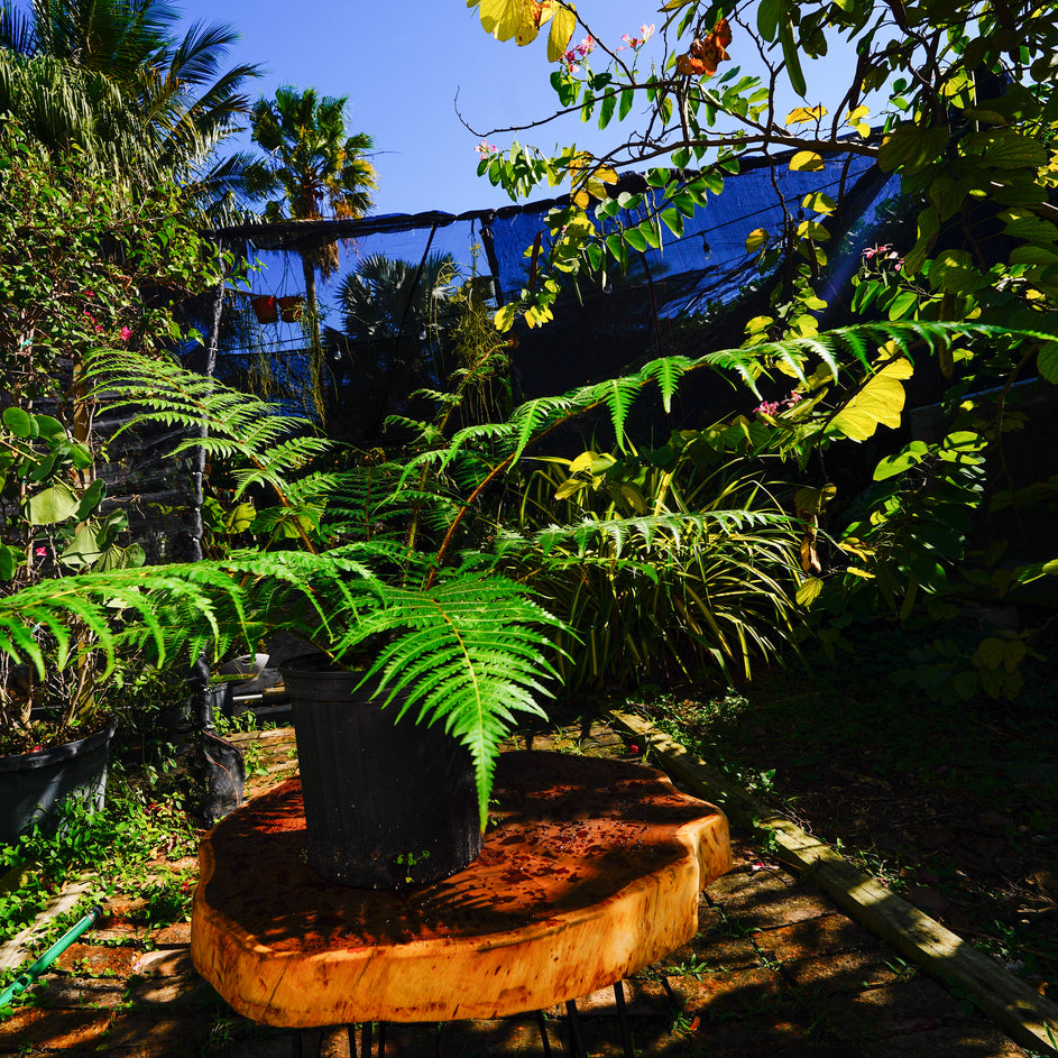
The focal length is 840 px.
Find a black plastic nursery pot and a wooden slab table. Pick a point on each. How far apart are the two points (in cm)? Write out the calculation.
Black plastic nursery pot: pixel (378, 788), depth: about 104.1 cm
Wooden slab table: pixel (469, 927), depth: about 95.2 cm
Difference across the image: about 16.8 cm
Depth difference = 104.1 - 95.2 = 8.9 cm
Total distance = sqrt(difference across the image^2 + depth difference^2) = sqrt(16.8^2 + 8.9^2) = 19.0 cm
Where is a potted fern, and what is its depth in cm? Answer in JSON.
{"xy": [357, 544], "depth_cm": 112.0}
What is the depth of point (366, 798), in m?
1.045
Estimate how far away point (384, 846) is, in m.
1.054
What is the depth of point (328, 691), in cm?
105.1
